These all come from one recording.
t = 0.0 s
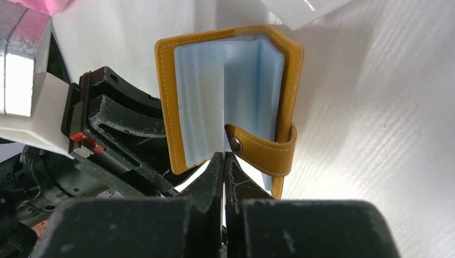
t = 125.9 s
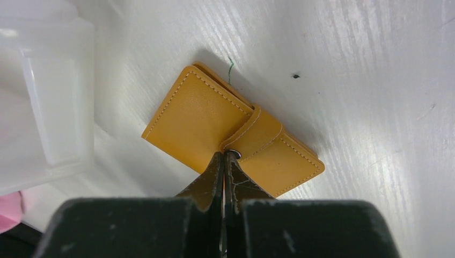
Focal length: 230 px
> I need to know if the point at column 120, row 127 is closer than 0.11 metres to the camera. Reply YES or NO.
NO
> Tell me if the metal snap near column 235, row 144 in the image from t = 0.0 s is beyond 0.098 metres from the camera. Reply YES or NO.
YES
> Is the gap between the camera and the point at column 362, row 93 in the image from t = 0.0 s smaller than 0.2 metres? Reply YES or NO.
YES
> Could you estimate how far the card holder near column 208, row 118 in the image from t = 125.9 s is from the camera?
The depth is 0.14 metres.
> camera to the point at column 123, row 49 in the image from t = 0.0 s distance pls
Roughly 0.28 metres from the viewpoint.
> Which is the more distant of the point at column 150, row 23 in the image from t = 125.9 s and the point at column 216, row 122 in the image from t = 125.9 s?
The point at column 216, row 122 in the image from t = 125.9 s sits farther back.
